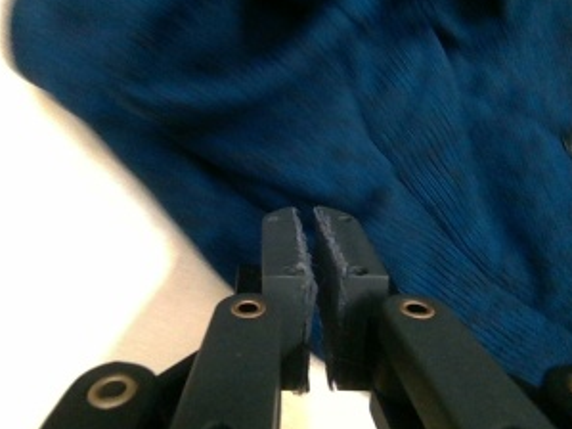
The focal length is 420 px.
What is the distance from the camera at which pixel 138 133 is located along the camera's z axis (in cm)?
10.3

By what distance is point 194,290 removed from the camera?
0.129 meters

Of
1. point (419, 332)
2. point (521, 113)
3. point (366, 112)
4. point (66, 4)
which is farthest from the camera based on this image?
point (521, 113)

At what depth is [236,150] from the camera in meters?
0.106

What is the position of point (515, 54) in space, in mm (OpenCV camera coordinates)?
(81, -56, 149)

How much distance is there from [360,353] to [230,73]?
2.93 inches

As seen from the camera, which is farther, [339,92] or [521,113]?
[521,113]

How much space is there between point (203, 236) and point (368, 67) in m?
0.067

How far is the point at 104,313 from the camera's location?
12.3 centimetres

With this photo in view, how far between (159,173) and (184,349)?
2.14 inches

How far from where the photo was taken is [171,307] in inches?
4.98

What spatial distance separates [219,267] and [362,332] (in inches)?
1.92

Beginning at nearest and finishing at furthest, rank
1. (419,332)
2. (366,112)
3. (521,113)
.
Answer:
(419,332)
(366,112)
(521,113)

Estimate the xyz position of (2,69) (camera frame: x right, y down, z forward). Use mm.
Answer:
(-97, -49, 137)

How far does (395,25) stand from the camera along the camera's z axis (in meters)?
0.129

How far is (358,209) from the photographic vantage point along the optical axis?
0.106 m

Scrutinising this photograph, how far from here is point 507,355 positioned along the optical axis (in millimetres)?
107

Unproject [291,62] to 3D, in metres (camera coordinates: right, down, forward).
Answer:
(0.001, -0.040, 0.109)

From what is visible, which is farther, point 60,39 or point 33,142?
point 33,142

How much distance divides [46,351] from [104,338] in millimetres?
17

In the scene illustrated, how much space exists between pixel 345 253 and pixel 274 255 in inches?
0.54

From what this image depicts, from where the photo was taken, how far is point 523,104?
0.144 m

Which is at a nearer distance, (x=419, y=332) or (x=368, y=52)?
(x=419, y=332)
